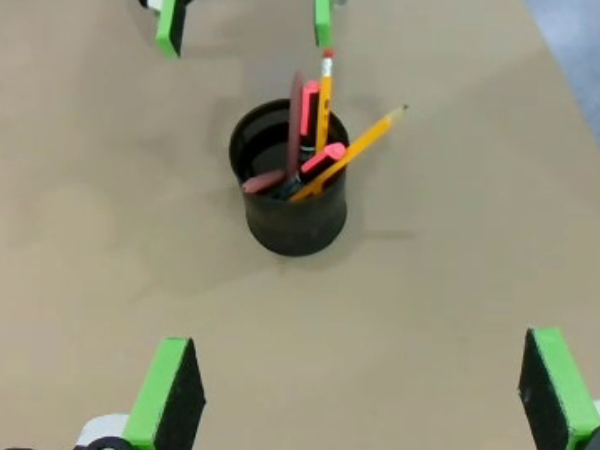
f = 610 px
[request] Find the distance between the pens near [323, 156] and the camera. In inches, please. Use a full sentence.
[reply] The pens near [323, 156] has a depth from the camera of 15.6 in.
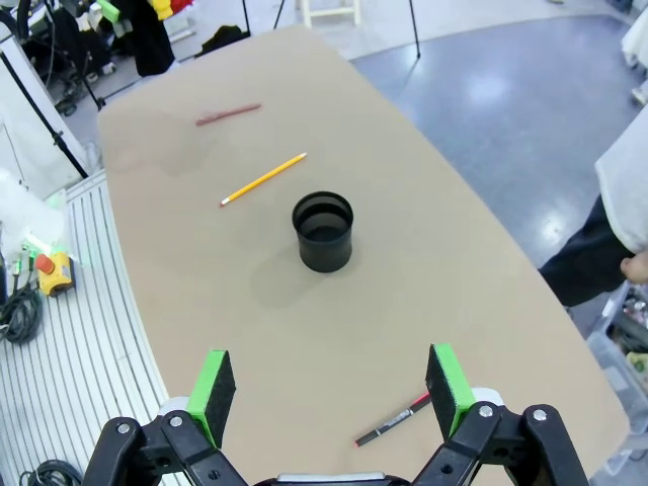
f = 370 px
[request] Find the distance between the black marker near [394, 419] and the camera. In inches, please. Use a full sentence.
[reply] The black marker near [394, 419] has a depth from the camera of 17.8 in.
